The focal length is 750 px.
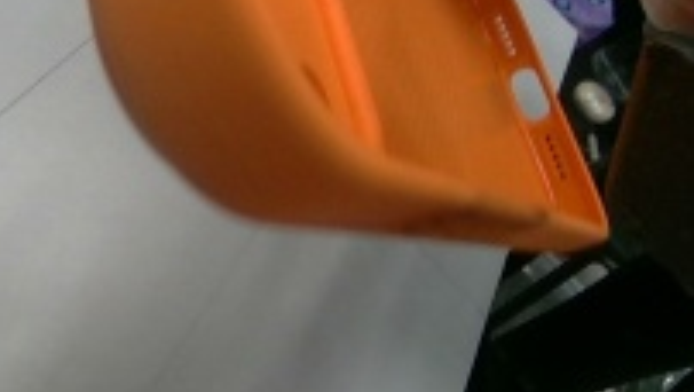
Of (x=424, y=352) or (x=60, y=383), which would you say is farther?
(x=424, y=352)

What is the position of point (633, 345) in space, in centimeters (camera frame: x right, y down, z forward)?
(15.6, 8.2, 46.6)

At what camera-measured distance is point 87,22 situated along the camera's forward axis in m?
0.252

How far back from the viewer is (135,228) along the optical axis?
23.8cm

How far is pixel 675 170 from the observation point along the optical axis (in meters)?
0.081

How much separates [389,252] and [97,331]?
0.138 meters

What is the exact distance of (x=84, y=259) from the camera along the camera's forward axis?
0.724 feet

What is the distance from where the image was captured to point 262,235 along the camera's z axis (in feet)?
0.901

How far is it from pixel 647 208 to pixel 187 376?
0.176 meters

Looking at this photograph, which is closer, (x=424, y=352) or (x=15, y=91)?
(x=15, y=91)

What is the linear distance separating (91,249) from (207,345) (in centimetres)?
4.9

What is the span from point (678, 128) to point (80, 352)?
17.8cm

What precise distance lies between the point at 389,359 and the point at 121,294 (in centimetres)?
11.5

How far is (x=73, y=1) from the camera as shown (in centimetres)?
25.1

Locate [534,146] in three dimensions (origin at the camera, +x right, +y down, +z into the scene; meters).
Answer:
(0.042, -0.012, 0.182)

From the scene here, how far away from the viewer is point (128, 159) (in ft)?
0.802

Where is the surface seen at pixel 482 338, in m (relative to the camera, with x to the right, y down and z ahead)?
(0.057, 0.062, 0.357)

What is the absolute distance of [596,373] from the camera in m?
0.487

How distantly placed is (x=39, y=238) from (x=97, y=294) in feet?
0.080

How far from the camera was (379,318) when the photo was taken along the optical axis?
0.302m
